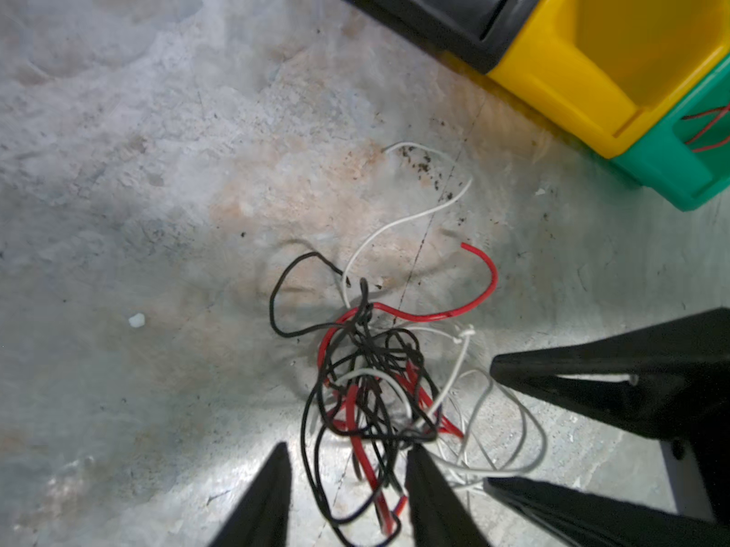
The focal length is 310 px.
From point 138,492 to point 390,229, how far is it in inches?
5.85

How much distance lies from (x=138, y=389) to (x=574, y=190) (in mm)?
298

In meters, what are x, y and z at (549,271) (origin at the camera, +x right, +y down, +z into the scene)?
(0.130, -0.001, 0.228)

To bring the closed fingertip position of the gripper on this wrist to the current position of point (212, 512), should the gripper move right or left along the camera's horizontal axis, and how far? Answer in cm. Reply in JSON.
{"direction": "left", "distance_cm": 5.5}

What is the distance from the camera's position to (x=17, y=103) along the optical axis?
97mm

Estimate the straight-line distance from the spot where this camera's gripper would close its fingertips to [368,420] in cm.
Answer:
5.2

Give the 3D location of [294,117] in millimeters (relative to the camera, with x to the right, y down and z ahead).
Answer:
(-34, -68, 143)

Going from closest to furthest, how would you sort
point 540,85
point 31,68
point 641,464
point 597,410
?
point 31,68 → point 597,410 → point 540,85 → point 641,464

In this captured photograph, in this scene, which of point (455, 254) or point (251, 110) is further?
point (455, 254)

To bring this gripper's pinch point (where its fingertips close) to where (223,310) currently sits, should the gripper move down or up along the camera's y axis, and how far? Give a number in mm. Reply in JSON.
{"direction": "up", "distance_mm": 39}

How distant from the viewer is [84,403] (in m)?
0.10

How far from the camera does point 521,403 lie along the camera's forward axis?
0.21 metres

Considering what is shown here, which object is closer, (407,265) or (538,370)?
(538,370)

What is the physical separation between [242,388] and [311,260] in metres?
0.06

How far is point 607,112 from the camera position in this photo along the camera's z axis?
0.20 metres

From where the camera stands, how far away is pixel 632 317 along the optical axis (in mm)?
280

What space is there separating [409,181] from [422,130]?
0.100 ft

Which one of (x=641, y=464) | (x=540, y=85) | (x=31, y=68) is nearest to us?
(x=31, y=68)

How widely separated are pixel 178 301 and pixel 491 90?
0.22 meters

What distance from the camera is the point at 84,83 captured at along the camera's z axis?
4.17 inches

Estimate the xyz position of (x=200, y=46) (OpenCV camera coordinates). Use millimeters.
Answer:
(-68, -87, 125)

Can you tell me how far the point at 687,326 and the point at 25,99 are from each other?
239 millimetres

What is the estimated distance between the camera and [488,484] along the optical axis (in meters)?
0.11

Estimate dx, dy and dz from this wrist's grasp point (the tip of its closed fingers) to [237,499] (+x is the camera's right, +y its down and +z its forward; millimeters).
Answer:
(-47, 34, 30)

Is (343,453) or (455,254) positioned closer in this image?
(343,453)

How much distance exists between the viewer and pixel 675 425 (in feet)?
0.43

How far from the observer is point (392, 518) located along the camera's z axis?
15.4cm
